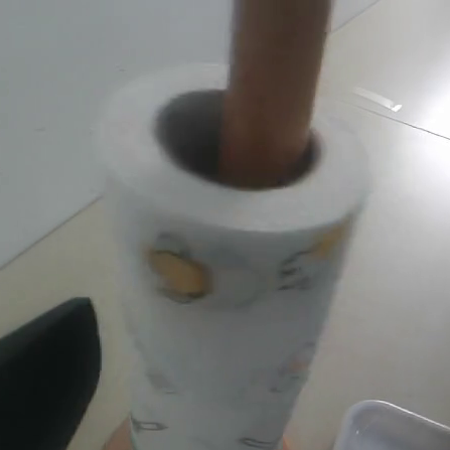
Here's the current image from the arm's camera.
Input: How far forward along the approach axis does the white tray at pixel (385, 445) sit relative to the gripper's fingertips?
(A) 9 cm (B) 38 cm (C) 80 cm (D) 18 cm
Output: (D)
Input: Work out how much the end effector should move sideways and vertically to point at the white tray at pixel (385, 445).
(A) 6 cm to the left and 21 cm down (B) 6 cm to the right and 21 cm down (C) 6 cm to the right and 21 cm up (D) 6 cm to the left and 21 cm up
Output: (B)
